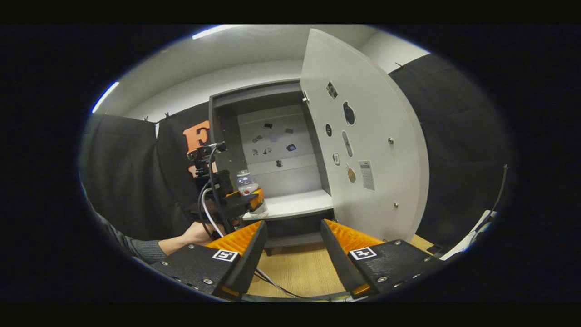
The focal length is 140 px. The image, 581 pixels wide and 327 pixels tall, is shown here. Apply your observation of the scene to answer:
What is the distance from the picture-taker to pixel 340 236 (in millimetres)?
104

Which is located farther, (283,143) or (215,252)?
(283,143)

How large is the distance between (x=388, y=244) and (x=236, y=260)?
10.5 cm

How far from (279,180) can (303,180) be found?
13.9cm

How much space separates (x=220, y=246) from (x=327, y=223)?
0.108 metres

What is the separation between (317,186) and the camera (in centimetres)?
81.3

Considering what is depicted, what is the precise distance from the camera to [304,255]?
538 millimetres

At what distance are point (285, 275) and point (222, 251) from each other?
550 mm

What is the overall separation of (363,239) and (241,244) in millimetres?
101

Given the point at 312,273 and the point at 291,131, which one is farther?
the point at 291,131

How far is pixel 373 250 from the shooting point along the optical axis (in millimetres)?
63

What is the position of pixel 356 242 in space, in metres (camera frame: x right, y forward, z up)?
(0.053, 0.088, -0.063)

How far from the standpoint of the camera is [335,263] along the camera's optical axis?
81 millimetres

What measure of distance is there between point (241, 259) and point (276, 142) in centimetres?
73.9

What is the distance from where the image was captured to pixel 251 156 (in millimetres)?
753

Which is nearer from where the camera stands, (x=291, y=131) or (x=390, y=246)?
(x=390, y=246)

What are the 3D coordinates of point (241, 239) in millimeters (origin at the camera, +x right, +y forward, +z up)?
(-43, 102, -64)

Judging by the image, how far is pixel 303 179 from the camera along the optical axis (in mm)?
801

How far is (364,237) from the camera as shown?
92 millimetres

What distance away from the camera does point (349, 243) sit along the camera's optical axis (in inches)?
3.47

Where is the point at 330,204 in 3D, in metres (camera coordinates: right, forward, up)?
(0.157, 0.524, -0.135)

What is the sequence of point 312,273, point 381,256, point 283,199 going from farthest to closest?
1. point 283,199
2. point 312,273
3. point 381,256

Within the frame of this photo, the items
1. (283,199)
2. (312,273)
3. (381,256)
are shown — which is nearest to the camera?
(381,256)
